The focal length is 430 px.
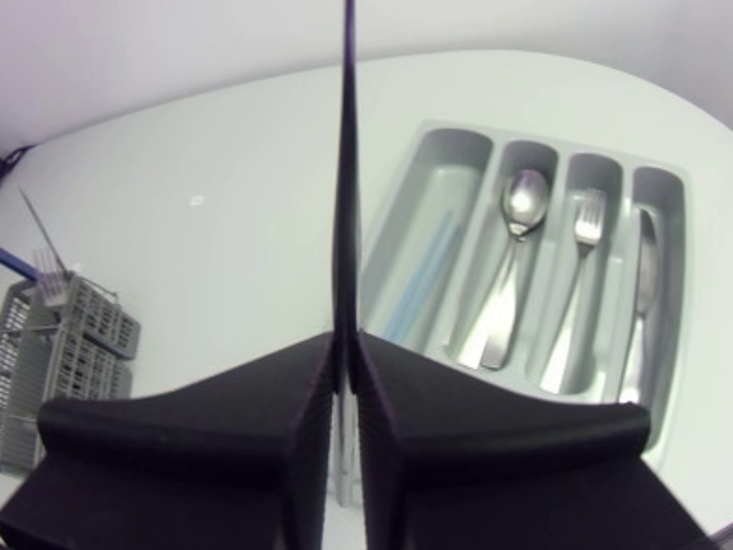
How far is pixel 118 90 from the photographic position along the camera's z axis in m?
0.70

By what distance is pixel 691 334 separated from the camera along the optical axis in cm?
29.8

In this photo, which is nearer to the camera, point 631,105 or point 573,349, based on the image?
point 573,349

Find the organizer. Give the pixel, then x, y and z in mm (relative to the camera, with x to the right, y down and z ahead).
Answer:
[422, 168], at (58, -109, 424)

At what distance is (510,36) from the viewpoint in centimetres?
54.6

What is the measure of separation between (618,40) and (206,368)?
73.0 centimetres

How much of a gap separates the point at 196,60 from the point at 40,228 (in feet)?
1.40

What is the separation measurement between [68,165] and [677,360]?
3.381 feet

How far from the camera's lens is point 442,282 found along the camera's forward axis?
38.8 cm

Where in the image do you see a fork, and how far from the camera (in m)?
(588,213), 0.363 m

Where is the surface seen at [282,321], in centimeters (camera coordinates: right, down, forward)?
(-8.3, 4.7, 41.4)

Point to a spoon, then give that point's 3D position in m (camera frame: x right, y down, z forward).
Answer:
[521,202], at (0.149, -0.067, 0.384)

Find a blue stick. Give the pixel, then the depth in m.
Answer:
[424, 288], 0.391 m

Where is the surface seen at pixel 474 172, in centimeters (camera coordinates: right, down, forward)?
(11.7, -10.8, 43.5)

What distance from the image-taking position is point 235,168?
549 mm

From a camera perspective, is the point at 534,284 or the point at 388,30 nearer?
the point at 534,284

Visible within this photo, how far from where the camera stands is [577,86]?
0.47 m

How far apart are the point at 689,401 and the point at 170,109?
875 mm

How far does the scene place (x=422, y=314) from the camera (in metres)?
0.38

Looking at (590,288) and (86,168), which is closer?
(590,288)

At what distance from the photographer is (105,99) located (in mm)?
726
